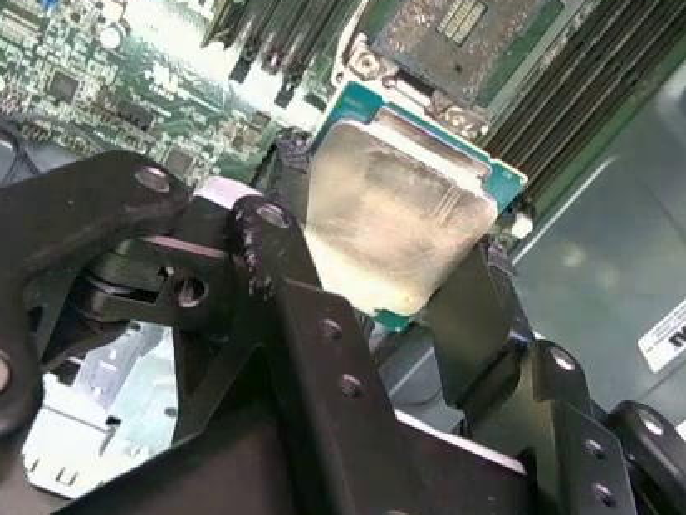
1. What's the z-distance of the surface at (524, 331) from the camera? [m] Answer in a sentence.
From the lens, the surface at (524, 331) is about 0.128 m away.
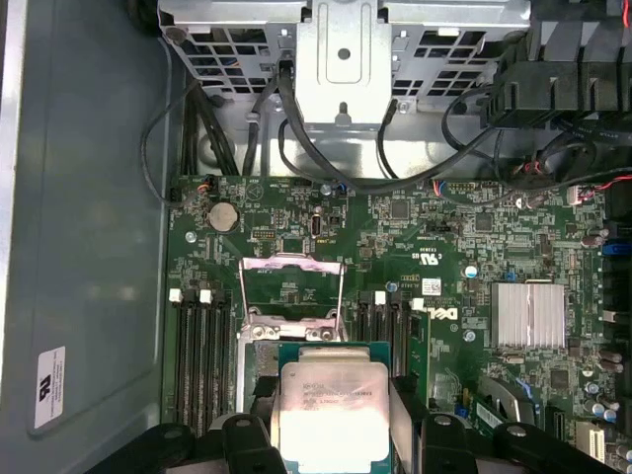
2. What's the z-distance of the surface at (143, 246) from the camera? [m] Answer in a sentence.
From the lens, the surface at (143, 246) is about 0.246 m away.
